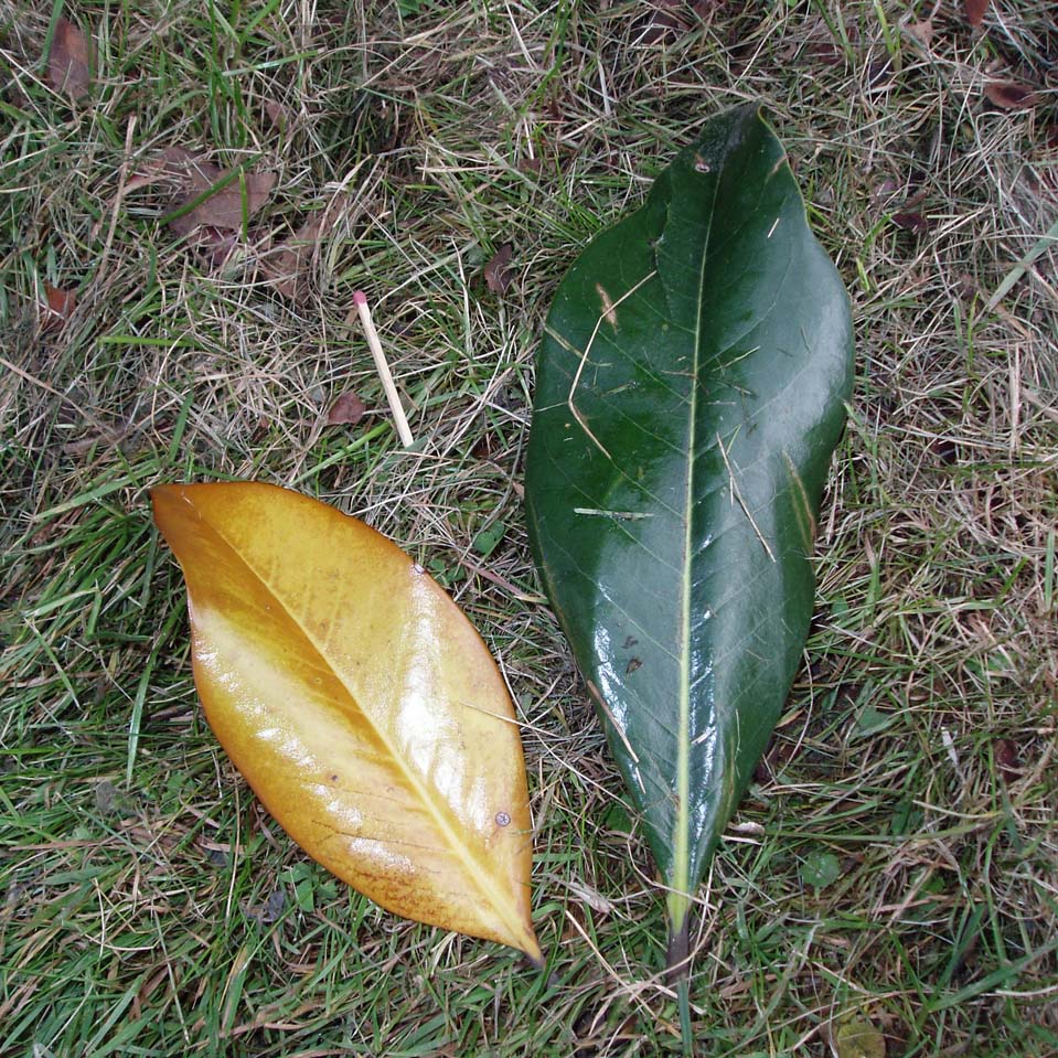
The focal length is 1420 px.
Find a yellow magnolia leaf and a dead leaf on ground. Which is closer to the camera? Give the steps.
Yellow magnolia leaf: pixel (356, 704), depth ≈ 36.8 cm
Dead leaf on ground: pixel (212, 200), depth ≈ 41.7 cm
Compare the depths: 36.8 < 41.7
Closer: yellow magnolia leaf
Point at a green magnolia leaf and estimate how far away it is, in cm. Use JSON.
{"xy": [691, 477], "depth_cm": 36.6}
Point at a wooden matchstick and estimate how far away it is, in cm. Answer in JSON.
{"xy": [383, 370], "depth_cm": 40.3}
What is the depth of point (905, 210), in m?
0.410
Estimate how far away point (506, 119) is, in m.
0.415
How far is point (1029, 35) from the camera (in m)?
0.410
